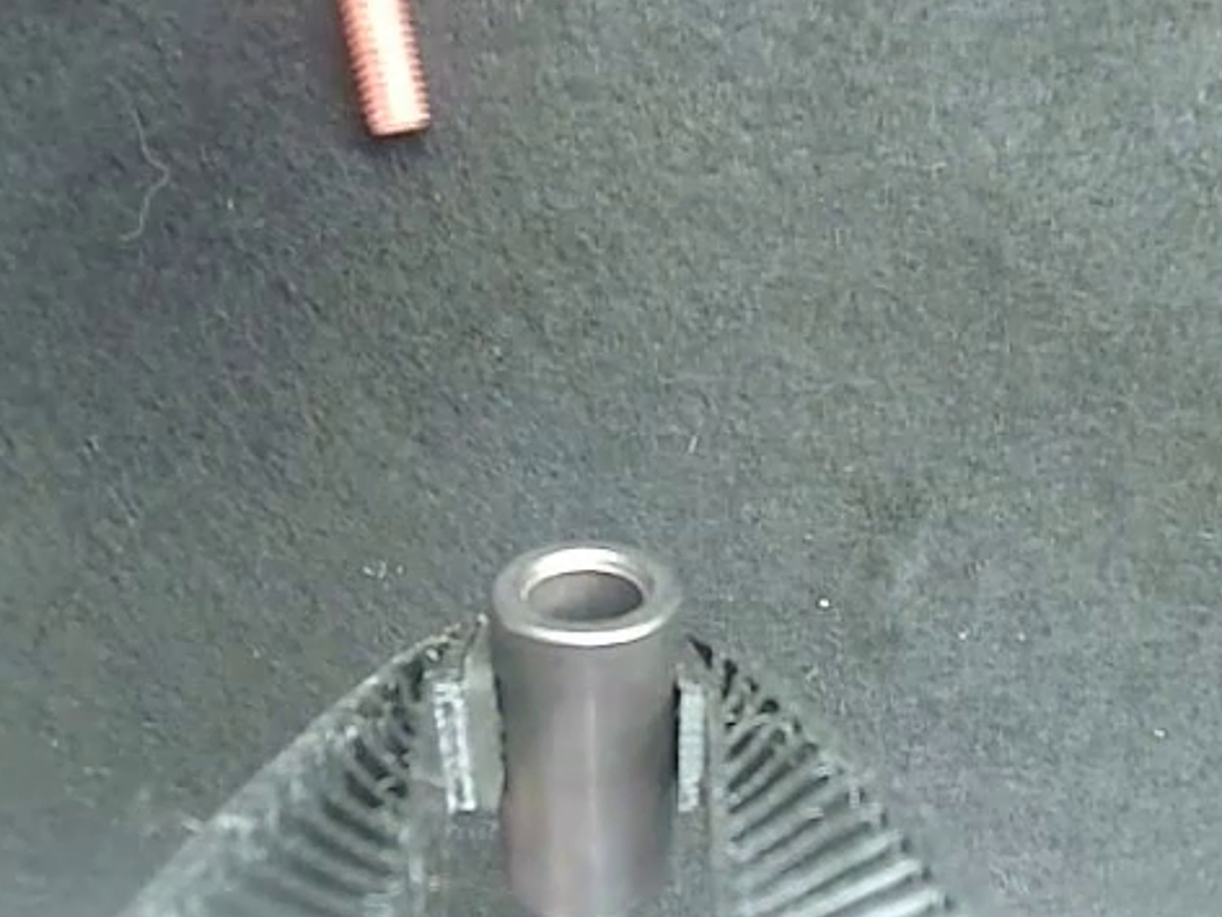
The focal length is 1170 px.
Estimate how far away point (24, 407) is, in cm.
18.4
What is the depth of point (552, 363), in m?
0.183
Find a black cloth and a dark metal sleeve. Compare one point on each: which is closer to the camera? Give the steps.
Black cloth: at (938, 244), depth ≈ 18.0 cm
Dark metal sleeve: at (588, 638), depth ≈ 11.6 cm
Comparison: 11.6 < 18.0
Answer: dark metal sleeve
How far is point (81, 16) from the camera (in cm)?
17.5
